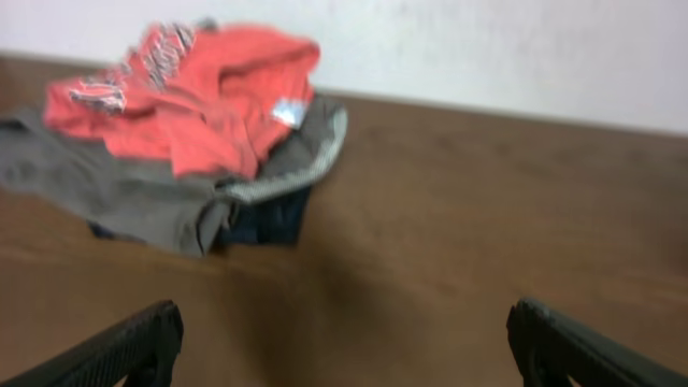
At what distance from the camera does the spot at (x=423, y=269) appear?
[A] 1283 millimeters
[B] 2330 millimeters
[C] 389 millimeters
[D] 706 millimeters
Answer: [C]
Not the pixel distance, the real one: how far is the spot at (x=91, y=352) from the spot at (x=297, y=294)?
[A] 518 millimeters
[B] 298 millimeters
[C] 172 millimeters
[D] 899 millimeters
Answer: [B]
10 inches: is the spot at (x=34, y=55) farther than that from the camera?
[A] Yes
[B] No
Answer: [A]
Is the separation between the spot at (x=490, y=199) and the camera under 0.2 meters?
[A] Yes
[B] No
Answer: [B]
